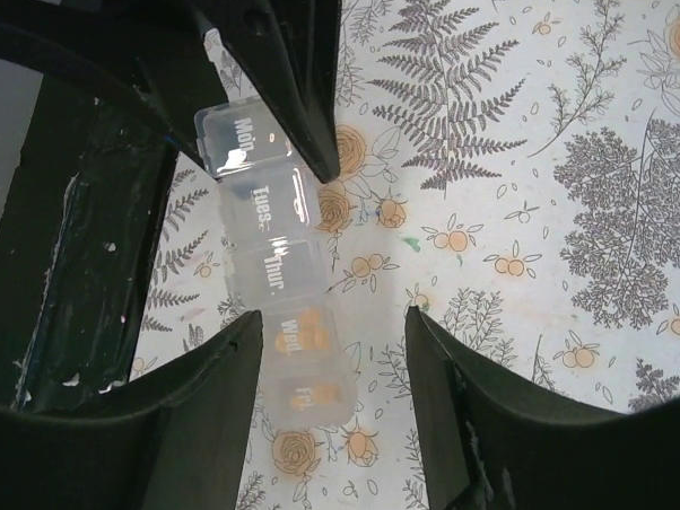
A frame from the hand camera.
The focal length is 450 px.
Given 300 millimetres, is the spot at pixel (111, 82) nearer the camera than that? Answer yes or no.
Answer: yes
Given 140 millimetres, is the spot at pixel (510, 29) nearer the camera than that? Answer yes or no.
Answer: no
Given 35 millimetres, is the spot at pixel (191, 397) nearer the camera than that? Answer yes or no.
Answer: no
